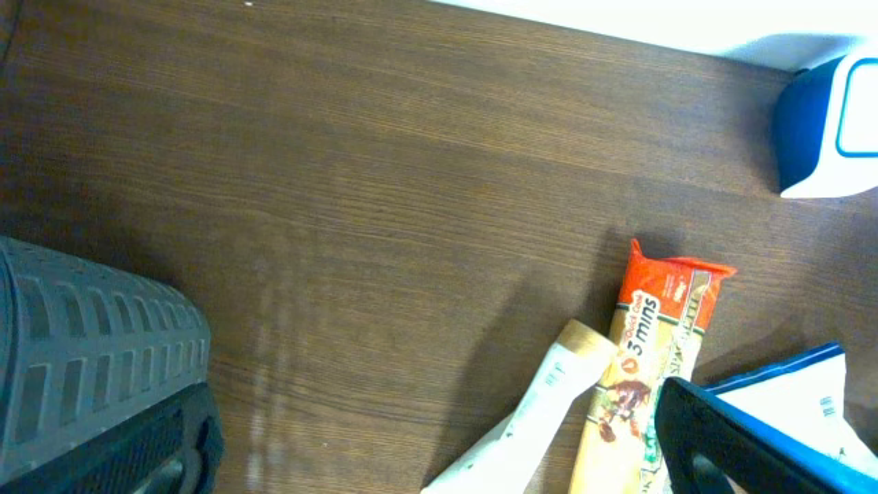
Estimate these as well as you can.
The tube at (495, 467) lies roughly 325 mm from the fingertips.
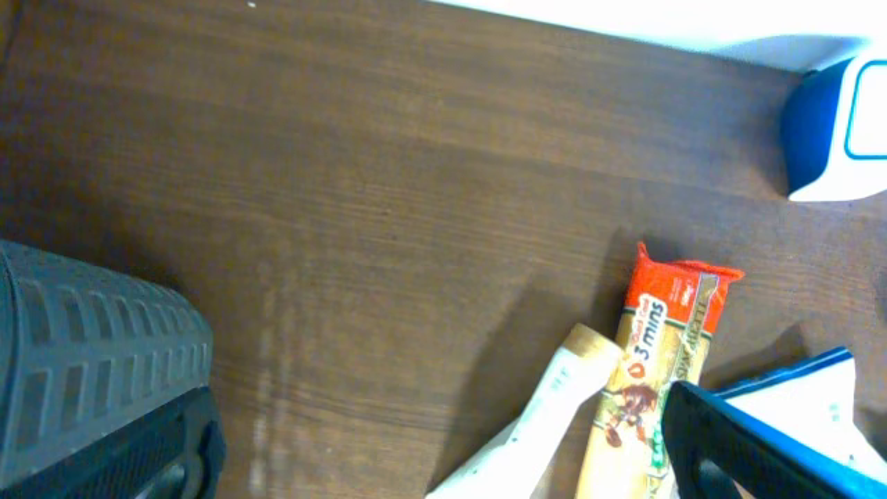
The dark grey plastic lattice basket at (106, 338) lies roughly 205 mm from the fingertips.
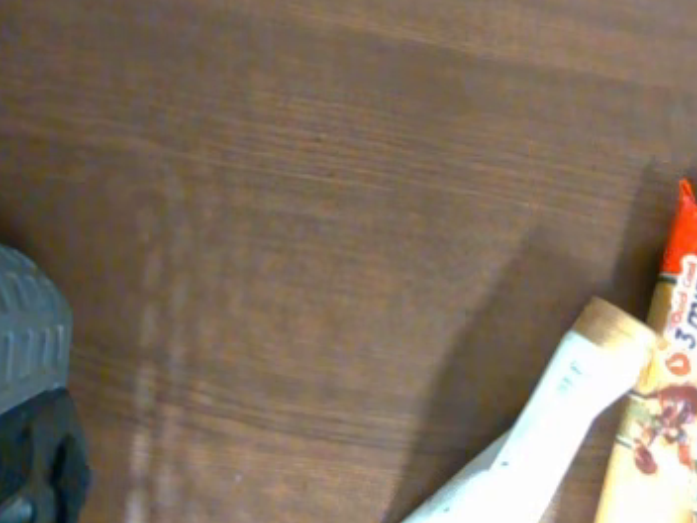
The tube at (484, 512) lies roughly 348 mm from the fingertips.
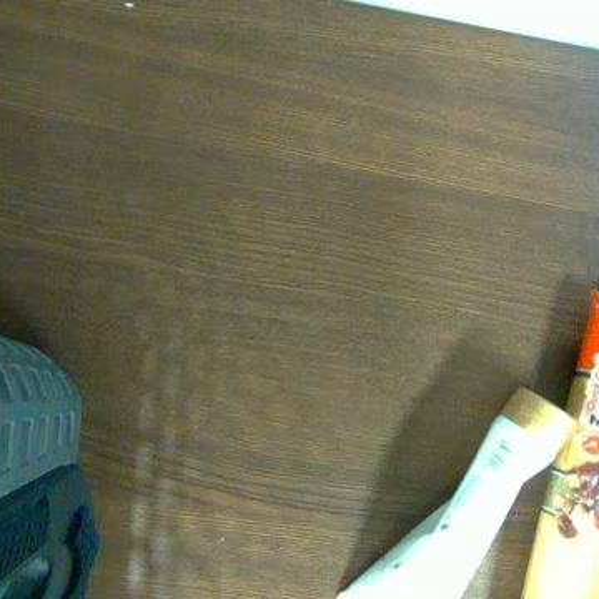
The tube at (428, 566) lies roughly 324 mm from the fingertips.
